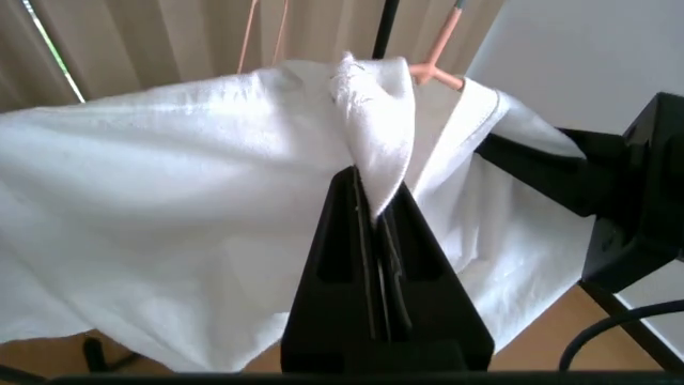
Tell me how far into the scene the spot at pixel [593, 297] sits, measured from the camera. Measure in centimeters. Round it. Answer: ~139 cm
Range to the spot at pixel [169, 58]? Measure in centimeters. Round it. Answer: ~75 cm
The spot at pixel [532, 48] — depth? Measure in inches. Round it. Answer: ~40 in
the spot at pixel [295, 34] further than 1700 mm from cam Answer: nope
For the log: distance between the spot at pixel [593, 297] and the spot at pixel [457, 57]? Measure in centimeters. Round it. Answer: ~111 cm
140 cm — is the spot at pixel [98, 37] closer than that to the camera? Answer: yep
